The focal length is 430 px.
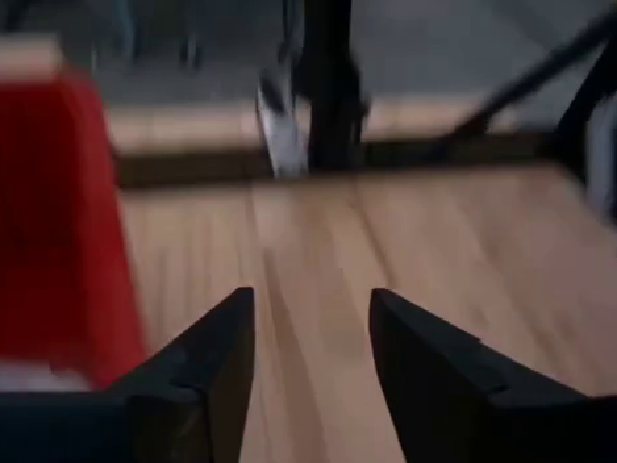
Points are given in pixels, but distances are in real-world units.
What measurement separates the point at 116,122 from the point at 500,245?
1.972 feet

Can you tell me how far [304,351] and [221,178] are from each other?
0.279m

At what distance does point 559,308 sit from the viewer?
1.644 ft

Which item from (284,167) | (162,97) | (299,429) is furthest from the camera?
(162,97)

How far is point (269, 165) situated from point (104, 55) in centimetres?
245.1

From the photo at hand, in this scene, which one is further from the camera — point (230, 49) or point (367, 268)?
point (230, 49)

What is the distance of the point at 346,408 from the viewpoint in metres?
0.400

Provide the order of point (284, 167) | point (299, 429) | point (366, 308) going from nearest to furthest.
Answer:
point (299, 429) → point (366, 308) → point (284, 167)

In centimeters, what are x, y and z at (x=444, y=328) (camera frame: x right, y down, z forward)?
(2.6, 1.9, 8.3)

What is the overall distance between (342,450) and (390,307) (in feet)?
1.090

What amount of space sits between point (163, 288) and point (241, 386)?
417mm

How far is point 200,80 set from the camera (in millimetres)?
2401

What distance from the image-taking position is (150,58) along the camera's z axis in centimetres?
253.5

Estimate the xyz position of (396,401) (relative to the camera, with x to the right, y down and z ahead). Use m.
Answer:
(0.019, 0.036, 0.091)

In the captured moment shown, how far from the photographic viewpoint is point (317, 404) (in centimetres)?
40.0

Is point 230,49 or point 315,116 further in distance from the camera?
point 230,49

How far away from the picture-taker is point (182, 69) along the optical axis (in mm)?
2477

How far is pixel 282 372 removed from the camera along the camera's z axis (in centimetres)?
41.8

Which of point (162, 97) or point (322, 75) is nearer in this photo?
point (322, 75)

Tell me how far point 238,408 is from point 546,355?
0.469 m

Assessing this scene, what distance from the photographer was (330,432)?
38.4 centimetres

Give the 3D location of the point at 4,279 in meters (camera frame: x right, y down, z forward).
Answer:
(-0.313, 0.049, 0.417)

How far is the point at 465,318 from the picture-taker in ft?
1.574
